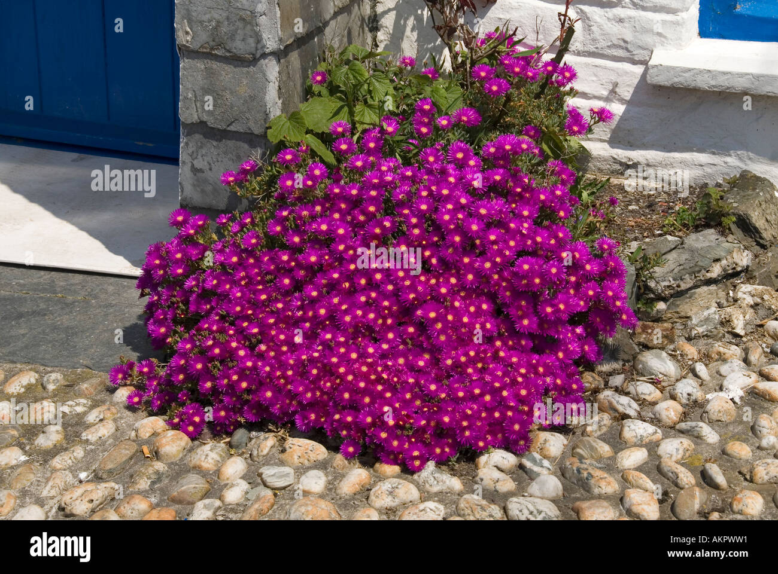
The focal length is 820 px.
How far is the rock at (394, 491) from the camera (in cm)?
262.5
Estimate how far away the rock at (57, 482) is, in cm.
274.0
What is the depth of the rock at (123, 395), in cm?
321.7
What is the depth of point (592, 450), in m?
2.887
